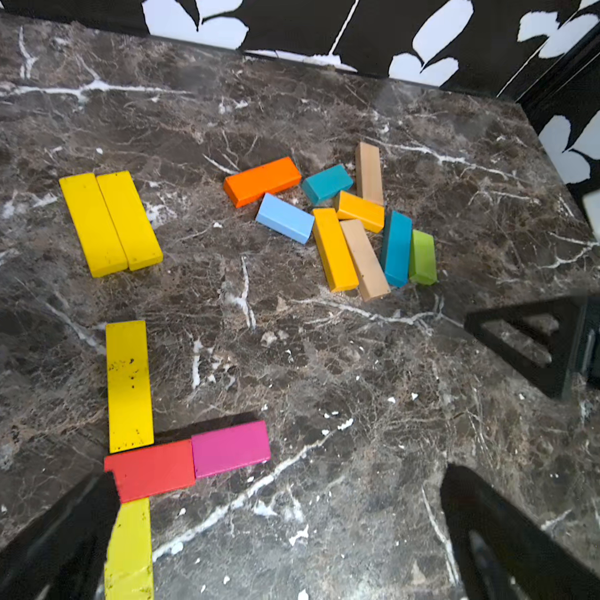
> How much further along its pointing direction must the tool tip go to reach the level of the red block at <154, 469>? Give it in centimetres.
Roughly 9.8 cm ahead of the tips.
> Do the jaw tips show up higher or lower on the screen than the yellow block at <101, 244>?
The jaw tips are lower in the photo.
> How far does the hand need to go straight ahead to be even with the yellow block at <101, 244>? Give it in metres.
That'd be 0.213 m.
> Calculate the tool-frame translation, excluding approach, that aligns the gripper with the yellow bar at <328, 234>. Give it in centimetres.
The sideways and vertical offset from the gripper's axis to the yellow bar at <328, 234> is 6.0 cm to the right and 2.8 cm down.
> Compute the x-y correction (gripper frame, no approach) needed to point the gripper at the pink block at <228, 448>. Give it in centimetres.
The gripper should go 3.6 cm to the left and 13.1 cm down.
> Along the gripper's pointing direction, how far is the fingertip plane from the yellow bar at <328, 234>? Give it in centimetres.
Around 29.7 cm to go.
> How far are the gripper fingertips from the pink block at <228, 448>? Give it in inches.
Distance is 7.1 in.
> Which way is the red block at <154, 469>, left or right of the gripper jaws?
Pretty sure it's left.
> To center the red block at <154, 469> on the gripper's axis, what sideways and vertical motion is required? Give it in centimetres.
In the gripper's own frame, pointing the fingers straight at the red block at <154, 469> calls for a shift of 8.5 cm to the left and 12.7 cm down.
